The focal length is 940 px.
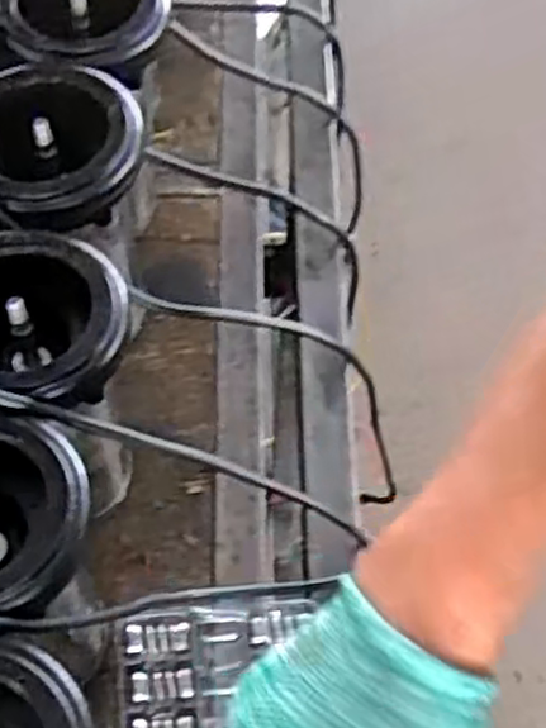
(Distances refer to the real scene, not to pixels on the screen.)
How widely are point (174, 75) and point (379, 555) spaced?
59.9cm

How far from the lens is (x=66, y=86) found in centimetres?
61.4

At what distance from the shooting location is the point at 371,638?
0.35m

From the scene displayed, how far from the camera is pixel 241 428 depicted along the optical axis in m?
0.69

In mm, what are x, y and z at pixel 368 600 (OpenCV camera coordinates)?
(37, 92, 363)

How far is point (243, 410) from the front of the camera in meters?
0.70

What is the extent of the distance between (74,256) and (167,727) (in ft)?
0.92

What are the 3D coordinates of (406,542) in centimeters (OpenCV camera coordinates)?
(5.2, 7.2, 37.7)

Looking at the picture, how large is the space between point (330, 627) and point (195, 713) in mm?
219

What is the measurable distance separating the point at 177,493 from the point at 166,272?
196 millimetres

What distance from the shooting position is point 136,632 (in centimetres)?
57.2

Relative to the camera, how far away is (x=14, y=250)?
1.776 ft

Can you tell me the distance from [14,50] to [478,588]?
465mm

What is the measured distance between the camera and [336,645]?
0.36 metres

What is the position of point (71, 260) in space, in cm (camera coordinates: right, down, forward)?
(-11.4, -5.6, 53.6)

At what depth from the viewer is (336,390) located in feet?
2.35

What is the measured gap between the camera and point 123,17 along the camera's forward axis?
0.67m
